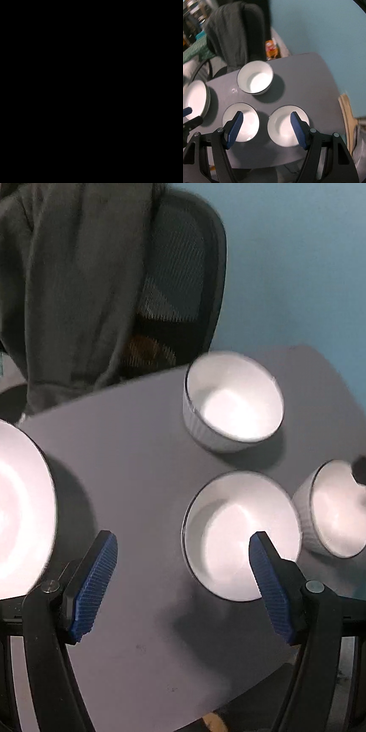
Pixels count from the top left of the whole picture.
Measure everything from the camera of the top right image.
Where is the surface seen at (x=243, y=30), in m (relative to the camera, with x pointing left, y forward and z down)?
(0.122, 0.279, -0.253)

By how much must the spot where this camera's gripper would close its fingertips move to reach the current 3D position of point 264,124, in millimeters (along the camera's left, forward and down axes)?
(19, 110, 58)

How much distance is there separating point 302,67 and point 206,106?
1.177 feet

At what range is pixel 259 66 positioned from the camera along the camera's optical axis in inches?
9.78

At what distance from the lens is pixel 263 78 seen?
0.265 meters

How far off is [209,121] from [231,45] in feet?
1.203

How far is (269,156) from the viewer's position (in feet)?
0.677

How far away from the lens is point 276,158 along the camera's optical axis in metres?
0.204

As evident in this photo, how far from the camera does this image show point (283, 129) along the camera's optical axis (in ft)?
0.728

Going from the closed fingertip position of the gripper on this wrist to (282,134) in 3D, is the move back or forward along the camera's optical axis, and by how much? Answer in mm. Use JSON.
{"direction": "forward", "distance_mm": 88}

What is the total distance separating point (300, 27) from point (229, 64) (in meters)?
0.483

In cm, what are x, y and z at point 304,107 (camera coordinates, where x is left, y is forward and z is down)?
(-9.3, 25.1, 4.8)

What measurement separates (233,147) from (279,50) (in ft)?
2.991

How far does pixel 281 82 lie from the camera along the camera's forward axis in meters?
0.278

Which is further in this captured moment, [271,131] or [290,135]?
[290,135]

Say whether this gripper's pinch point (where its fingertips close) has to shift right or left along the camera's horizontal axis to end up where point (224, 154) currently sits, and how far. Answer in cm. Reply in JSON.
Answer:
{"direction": "left", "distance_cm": 2.7}

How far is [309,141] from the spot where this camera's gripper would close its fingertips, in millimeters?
77

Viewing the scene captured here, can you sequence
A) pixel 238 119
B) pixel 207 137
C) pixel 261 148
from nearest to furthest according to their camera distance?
pixel 207 137, pixel 238 119, pixel 261 148

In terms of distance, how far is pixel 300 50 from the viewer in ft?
1.635

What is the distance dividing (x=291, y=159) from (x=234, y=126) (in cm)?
22.7

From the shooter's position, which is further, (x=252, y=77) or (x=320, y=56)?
(x=320, y=56)

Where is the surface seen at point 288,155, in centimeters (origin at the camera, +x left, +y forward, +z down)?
(-4.6, 20.7, 18.7)

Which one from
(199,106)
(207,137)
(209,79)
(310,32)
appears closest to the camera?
(207,137)

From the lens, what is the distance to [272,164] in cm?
19.7

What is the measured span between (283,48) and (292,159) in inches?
32.96

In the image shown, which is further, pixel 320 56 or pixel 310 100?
pixel 320 56

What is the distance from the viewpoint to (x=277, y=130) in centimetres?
21.0
